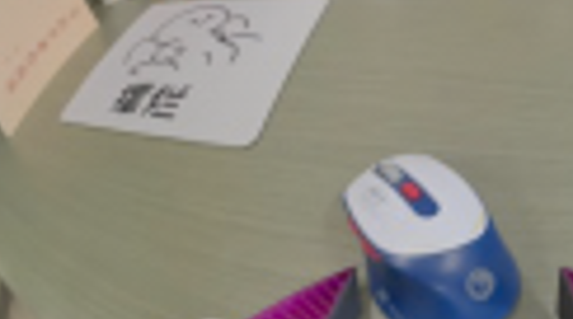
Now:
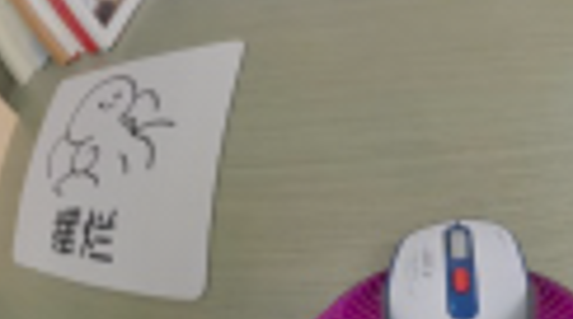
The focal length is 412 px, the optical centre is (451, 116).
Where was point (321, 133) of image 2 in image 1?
[381, 57]
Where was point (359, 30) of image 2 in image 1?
[422, 3]
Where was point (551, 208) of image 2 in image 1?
[552, 128]
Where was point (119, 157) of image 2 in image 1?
[204, 53]
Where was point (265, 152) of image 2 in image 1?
[333, 62]
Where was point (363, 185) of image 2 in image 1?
[407, 91]
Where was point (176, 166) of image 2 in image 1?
[255, 63]
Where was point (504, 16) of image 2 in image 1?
[537, 11]
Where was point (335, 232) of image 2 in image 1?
[377, 115]
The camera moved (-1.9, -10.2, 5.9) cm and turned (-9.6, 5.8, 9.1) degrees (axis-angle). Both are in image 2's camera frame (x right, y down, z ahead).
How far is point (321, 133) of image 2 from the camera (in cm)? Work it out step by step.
Same point in image 1: (381, 57)
Lens distortion: small
Without the rotation = (381, 57) rotated by (9.6, -5.8, -9.1) degrees = (319, -2)
Parallax in y = -2 - 133 = -135 px
Pixels from centre = -2 - 116 = -118 px
Depth = (focal length * move down - pixels from centre * move ahead) / parallax = (412 * (-10.2) - (-118) * 5.9) / (-135) = (-4202.4 - (-696.2)) / (-135) = -3506.2 / (-135) = 26.0 cm
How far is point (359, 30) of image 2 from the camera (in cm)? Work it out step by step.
Same point in image 1: (422, 3)
Lens distortion: small
Without the rotation = (422, 3) rotated by (9.6, -5.8, -9.1) degrees = (352, -68)
Parallax in y = -68 - 30 = -98 px
Pixels from centre = -68 - 116 = -184 px
Depth = (focal length * move down - pixels from centre * move ahead) / parallax = (412 * (-10.2) - (-184) * 5.9) / (-98) = (-4202.4 - (-1085.6)) / (-98) = -3116.8 / (-98) = 31.8 cm
